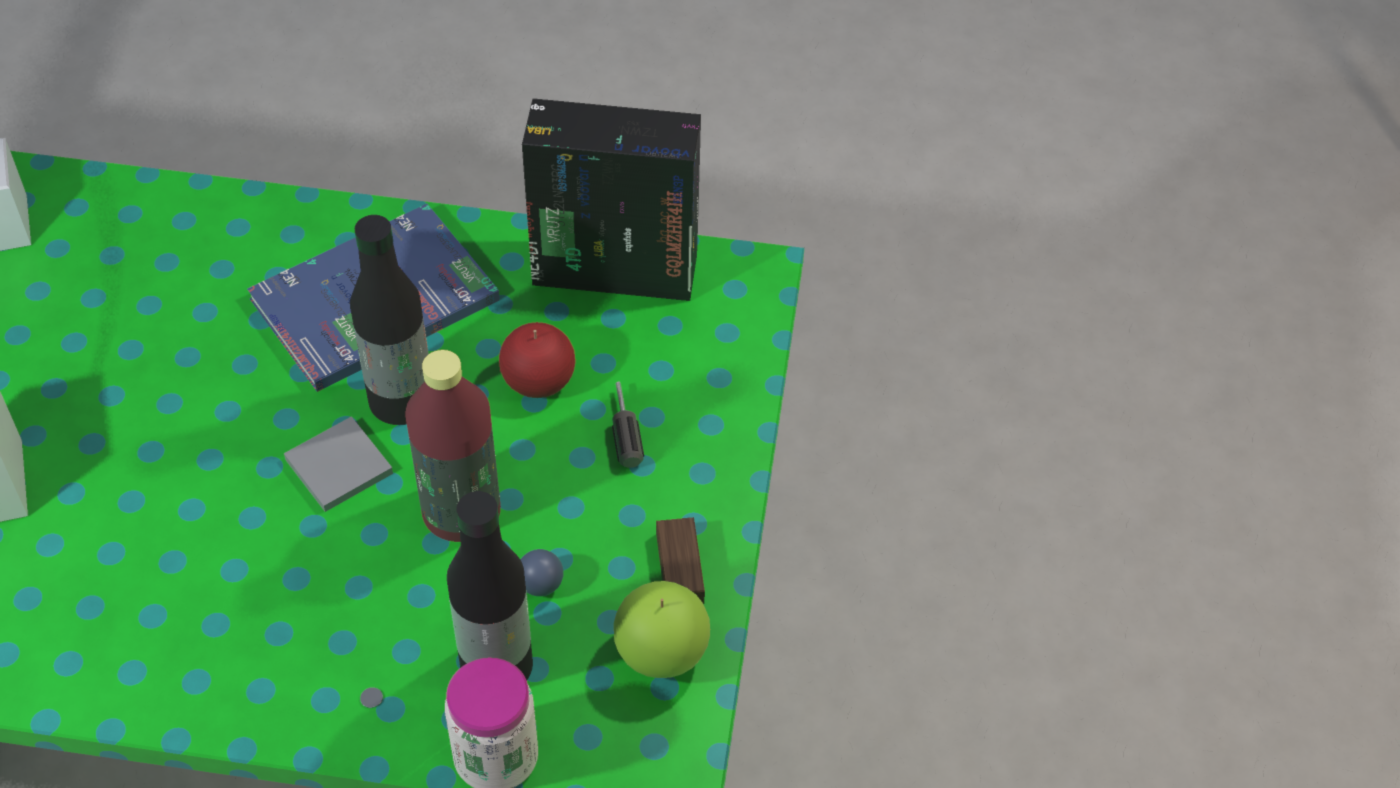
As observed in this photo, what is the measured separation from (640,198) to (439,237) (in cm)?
23.7

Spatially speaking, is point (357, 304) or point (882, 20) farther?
point (882, 20)

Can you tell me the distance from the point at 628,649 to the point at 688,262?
16.10 inches

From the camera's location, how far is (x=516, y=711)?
1.468 metres

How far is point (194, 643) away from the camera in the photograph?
63.72 inches

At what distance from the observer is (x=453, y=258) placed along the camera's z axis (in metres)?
1.859

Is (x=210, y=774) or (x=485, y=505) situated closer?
(x=485, y=505)

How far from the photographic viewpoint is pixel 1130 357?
2.742 m

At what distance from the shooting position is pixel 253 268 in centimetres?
186.7

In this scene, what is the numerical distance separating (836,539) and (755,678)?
0.234m

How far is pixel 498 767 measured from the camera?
1.504m

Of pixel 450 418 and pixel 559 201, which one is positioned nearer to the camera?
pixel 450 418

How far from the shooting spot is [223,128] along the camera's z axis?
2.976 m

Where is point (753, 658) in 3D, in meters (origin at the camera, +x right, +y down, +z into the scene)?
(0.067, 0.331, 2.438)

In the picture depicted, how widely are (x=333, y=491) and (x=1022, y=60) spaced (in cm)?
174.3

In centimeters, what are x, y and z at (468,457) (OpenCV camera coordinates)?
(-18.9, 5.2, 159.2)

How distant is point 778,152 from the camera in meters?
2.970
